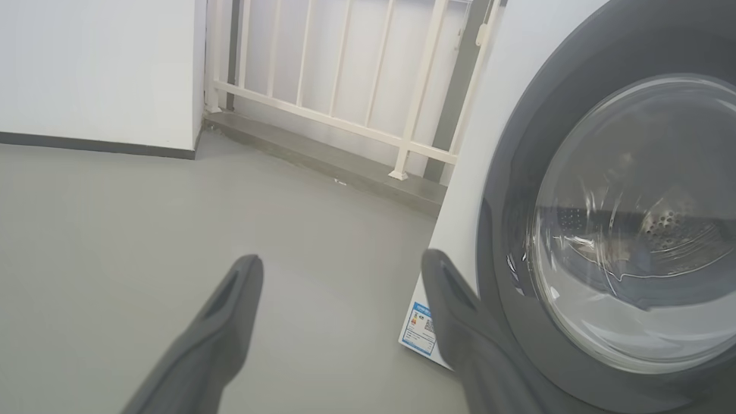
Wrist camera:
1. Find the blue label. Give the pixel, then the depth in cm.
column 418, row 325, 76 cm
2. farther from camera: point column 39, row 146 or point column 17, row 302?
Point column 39, row 146
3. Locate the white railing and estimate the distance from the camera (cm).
column 345, row 45, 152 cm
